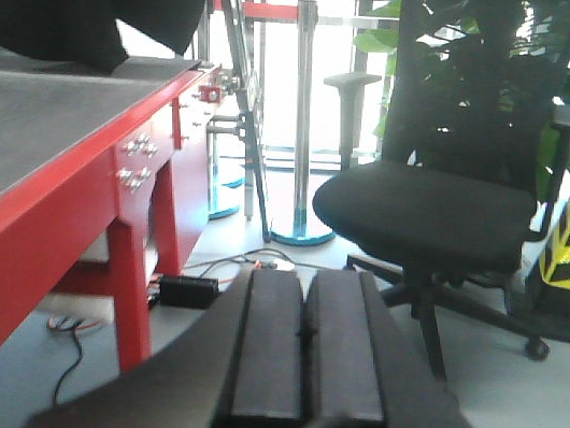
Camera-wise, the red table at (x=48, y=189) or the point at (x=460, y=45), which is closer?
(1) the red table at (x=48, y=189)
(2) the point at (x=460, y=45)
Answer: 1
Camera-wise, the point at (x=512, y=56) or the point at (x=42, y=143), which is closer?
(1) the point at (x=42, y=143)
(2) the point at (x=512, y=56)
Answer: 1
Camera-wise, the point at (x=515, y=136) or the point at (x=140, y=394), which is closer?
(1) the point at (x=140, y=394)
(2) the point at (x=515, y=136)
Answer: 1
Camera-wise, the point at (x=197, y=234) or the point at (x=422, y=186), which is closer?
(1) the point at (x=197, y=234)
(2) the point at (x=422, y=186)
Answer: 1
